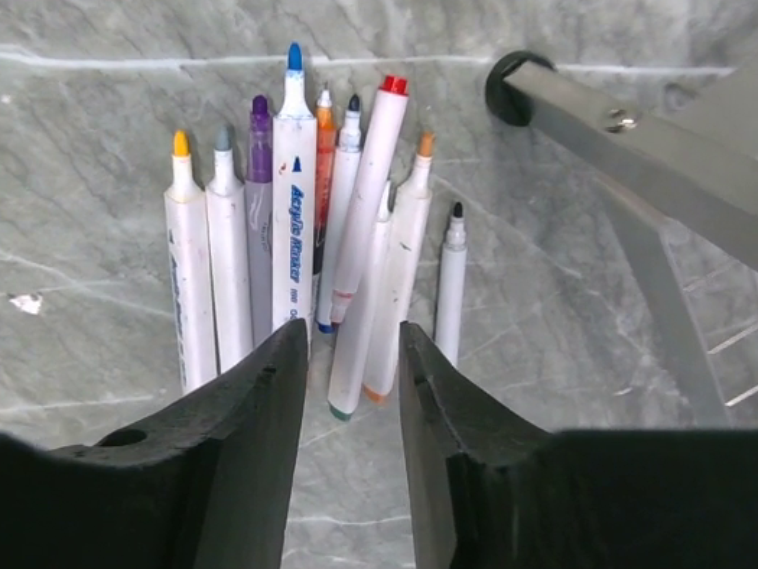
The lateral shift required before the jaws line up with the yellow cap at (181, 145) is 5.1 centimeters left.
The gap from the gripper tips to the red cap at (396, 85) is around 7.6 centimeters.
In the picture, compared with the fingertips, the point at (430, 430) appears lower.
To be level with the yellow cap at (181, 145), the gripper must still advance 5.3 centimeters.
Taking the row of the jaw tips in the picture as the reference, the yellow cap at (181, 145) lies above it.
